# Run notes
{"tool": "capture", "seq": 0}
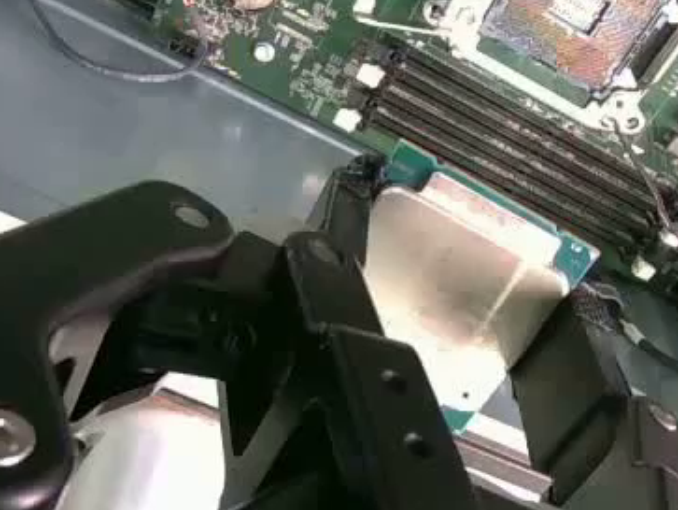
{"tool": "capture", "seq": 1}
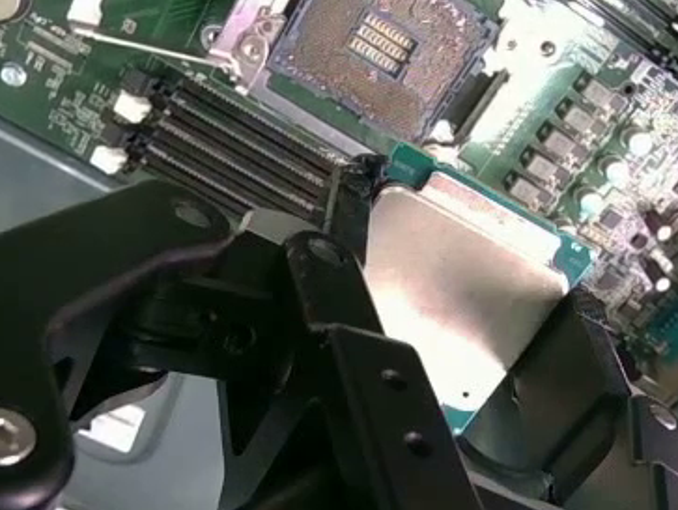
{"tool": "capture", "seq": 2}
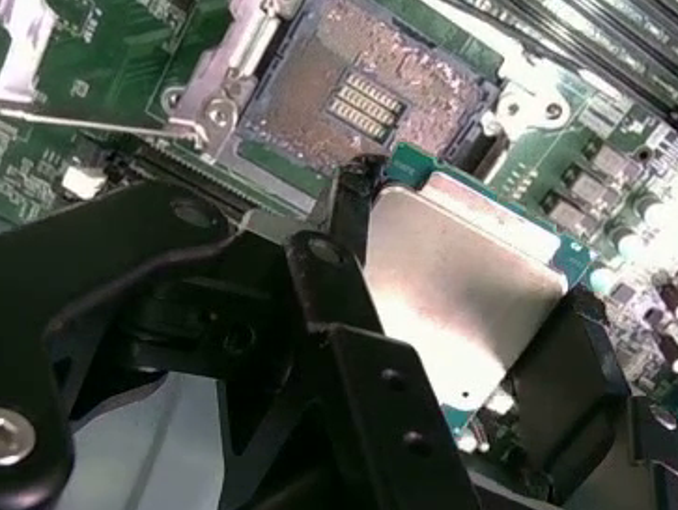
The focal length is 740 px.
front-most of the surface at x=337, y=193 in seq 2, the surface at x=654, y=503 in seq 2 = the surface at x=654, y=503 in seq 2
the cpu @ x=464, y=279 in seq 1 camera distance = 15 cm
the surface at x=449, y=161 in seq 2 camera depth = 22 cm
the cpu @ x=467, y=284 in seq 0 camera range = 15 cm
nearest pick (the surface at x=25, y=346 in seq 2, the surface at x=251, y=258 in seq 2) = the surface at x=25, y=346 in seq 2
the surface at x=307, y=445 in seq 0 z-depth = 9 cm
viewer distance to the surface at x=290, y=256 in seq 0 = 11 cm
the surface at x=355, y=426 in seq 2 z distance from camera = 8 cm
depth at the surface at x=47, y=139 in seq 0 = 26 cm
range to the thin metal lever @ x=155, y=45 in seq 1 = 25 cm
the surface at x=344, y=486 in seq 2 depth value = 8 cm
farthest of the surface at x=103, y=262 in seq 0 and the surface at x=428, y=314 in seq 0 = the surface at x=428, y=314 in seq 0
